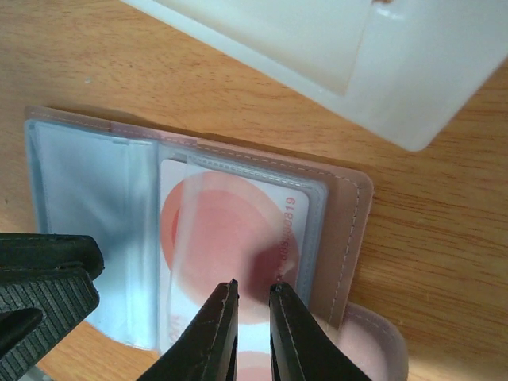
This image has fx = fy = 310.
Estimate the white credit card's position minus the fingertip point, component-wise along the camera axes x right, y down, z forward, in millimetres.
-2, -23, 3
